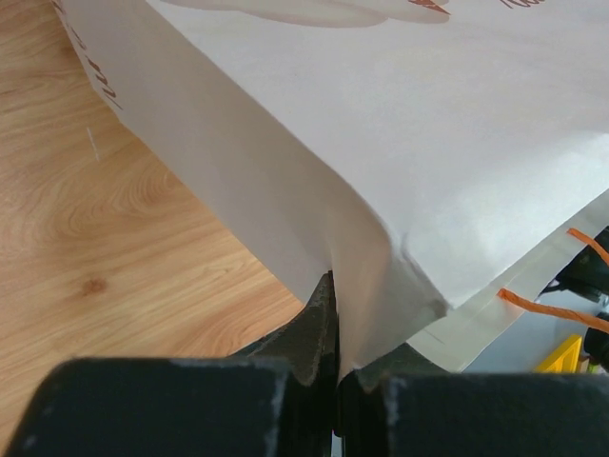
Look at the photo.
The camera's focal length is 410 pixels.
<question>Determine whether the point at (595, 273) is located at a distance greater than 20 cm from the camera. Return a boolean.</question>
<answer>true</answer>
<question>Determine whether the point at (548, 336) is located at a distance greater than 30 cm from the camera. Return a boolean.</question>
<answer>true</answer>
<question>Determine whether the point at (31, 121) is located at a distance greater than 10 cm from the camera. Return a boolean.</question>
<answer>true</answer>
<question>Determine whether the point at (89, 165) is located at a distance greater than 12 cm from the camera. Return a boolean.</question>
<answer>true</answer>
<question>Determine whether the point at (484, 194) is located at a distance greater than 5 cm from the camera. Return a boolean.</question>
<answer>true</answer>
<question>Determine whether the point at (265, 281) is located at a distance greater than 20 cm from the camera. Return a boolean.</question>
<answer>true</answer>
